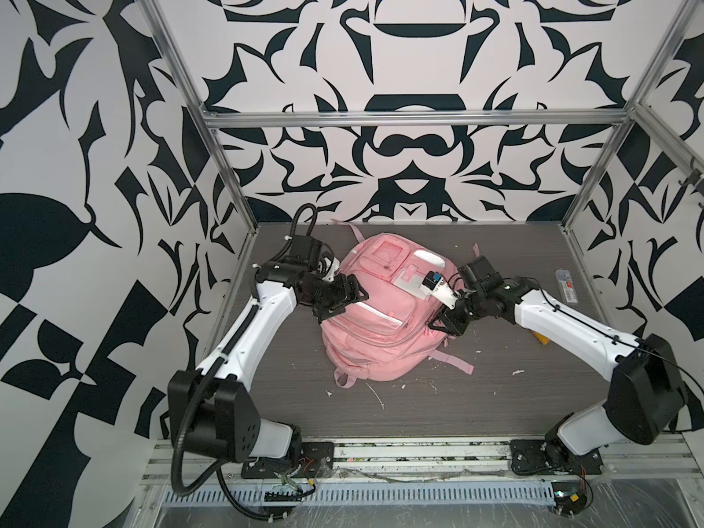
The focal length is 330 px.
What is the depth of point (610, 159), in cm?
104.6
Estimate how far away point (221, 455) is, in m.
0.426
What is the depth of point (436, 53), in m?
0.843
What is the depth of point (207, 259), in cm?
100.7
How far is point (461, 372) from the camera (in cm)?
88.9
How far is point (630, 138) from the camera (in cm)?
97.5
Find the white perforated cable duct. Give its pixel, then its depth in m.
(405, 492), 0.720 m
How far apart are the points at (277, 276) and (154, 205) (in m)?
0.457
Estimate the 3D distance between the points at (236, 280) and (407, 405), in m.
0.718
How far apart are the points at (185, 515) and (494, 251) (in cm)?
108.5
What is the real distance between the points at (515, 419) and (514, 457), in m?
0.091
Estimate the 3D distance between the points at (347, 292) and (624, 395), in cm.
50.8
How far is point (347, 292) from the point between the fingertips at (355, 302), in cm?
10.1
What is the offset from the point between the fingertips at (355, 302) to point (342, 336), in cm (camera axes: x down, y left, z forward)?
9.2, 3.9, 4.2
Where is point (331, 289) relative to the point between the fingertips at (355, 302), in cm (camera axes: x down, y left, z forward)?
-4.3, 3.9, -9.8
